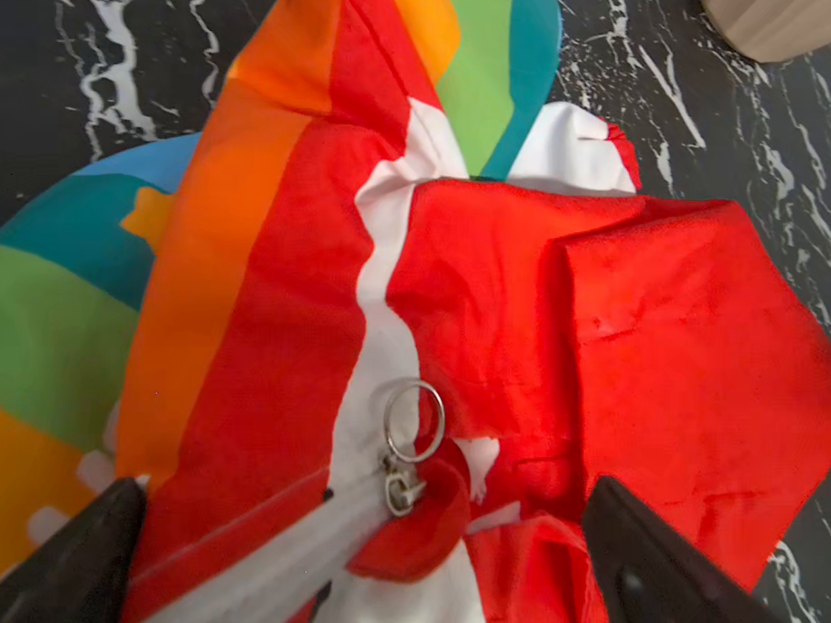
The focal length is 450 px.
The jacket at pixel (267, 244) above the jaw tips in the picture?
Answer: Yes.
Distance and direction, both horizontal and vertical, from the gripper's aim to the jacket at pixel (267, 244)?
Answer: 2.9 centimetres to the left and 3.1 centimetres up.
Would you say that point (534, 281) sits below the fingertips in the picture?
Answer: No.
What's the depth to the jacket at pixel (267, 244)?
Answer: 12.8 centimetres.
